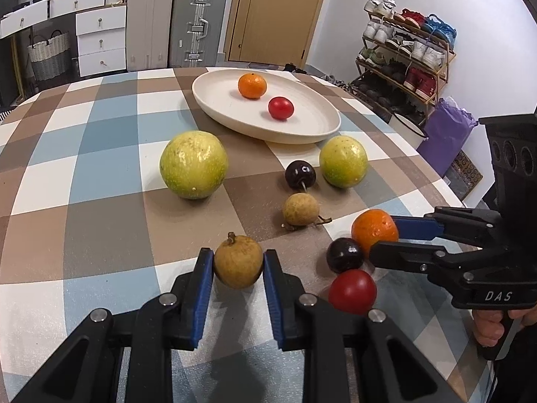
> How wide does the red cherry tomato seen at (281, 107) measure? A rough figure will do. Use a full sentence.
To fit around the red cherry tomato seen at (281, 107), the fingers should spread 0.03 m.
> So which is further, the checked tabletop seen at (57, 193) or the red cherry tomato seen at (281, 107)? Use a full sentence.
Of the checked tabletop seen at (57, 193) and the red cherry tomato seen at (281, 107), the one farther from the camera is the red cherry tomato.
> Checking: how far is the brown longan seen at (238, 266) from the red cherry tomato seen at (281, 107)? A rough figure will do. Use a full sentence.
The direct distance between the brown longan seen at (238, 266) and the red cherry tomato seen at (281, 107) works out to 0.22 m.
